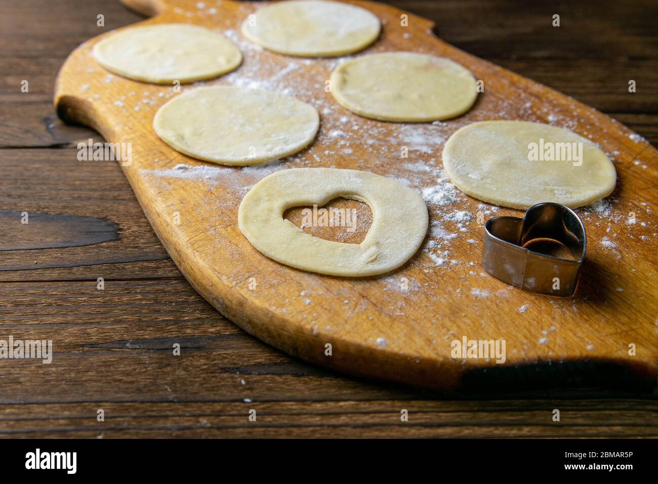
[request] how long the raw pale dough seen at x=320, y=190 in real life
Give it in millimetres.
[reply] Approx. 89 millimetres.
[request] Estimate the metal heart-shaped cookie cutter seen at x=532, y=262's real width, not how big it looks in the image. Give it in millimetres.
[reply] Approx. 45 millimetres.
